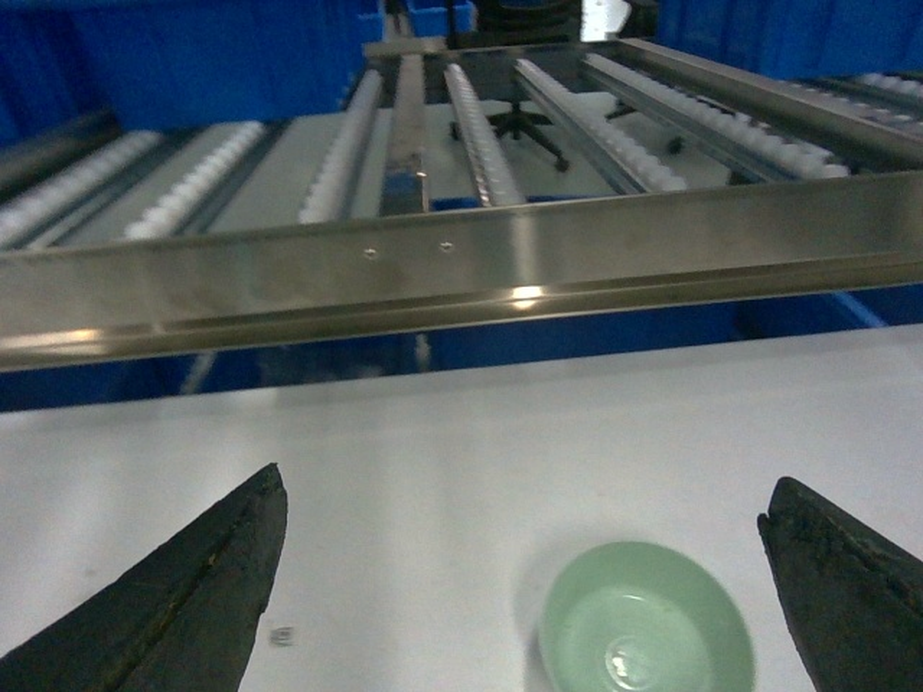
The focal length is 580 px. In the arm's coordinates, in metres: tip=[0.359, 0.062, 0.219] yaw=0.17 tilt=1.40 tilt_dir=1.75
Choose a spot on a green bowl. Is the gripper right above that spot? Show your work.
Green bowl: pixel (648, 635)
Spot straight below the gripper: below the picture
Gap right in the picture: about 0.081 m
Gap up in the picture: about 0.107 m
Picture right, in the arm's axes = (cos(yaw), sin(yaw)) = (cos(0.17), sin(0.17)) = (0.986, 0.169)
Picture up, in the arm's axes = (-sin(yaw), cos(yaw)) = (-0.169, 0.986)
Move = gap right * picture right + gap up * picture up = 0.081 * (0.986, 0.169) + 0.107 * (-0.169, 0.986) = (0.062, 0.119) m
Goal = tip + move = (0.359, 0.062) + (0.062, 0.119) = (0.421, 0.181) m
Length of the move = sqrt(0.062^2 + 0.119^2) = 0.134 m
Lined up (within 0.02 m)? 0.134 >= 0.02, so no
